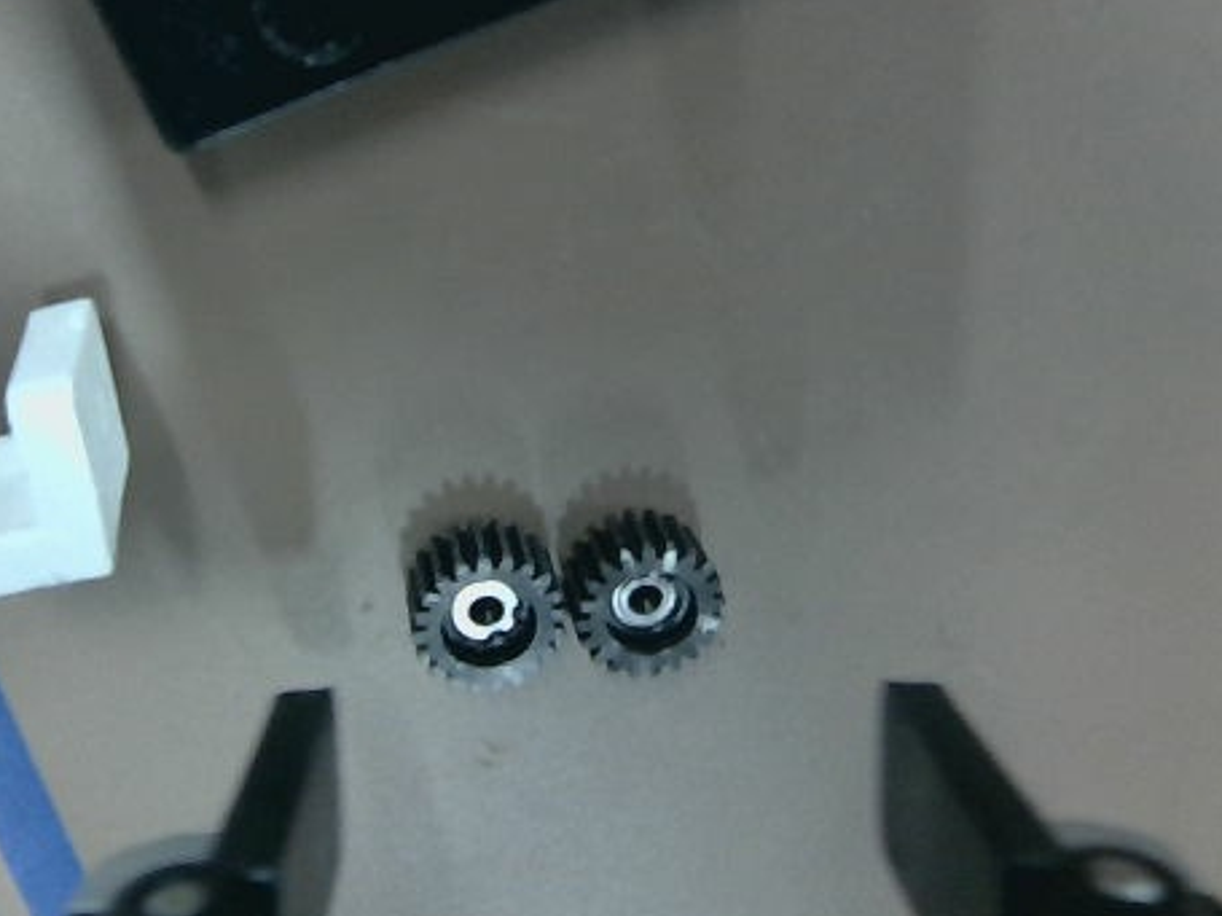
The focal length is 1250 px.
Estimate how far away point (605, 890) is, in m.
0.201
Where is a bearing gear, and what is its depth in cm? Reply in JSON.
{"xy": [643, 578], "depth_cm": 17.7}
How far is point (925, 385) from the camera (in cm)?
18.0
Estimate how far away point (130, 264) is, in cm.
15.7
